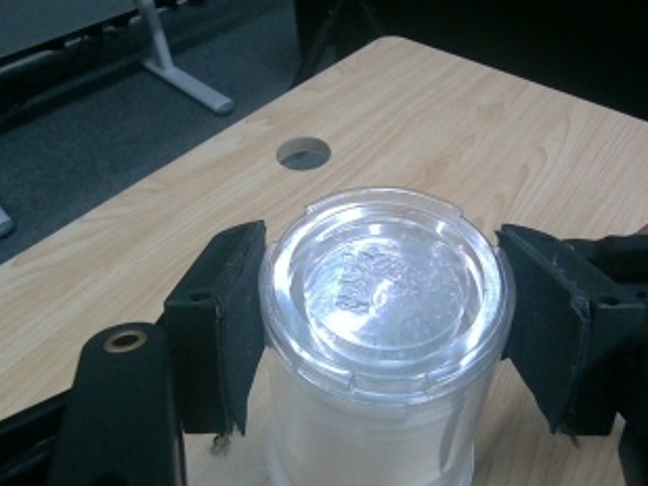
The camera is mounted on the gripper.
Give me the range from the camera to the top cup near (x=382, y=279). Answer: I'd say 0.093 metres.
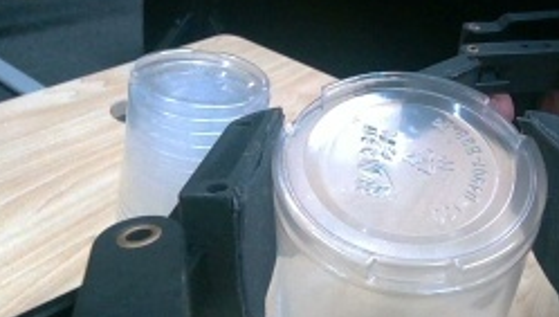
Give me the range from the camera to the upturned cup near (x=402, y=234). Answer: I'd say 0.080 metres.
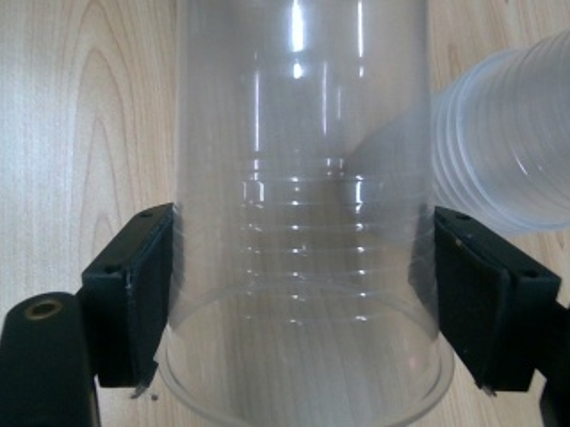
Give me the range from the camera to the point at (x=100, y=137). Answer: I'd say 0.190 metres.
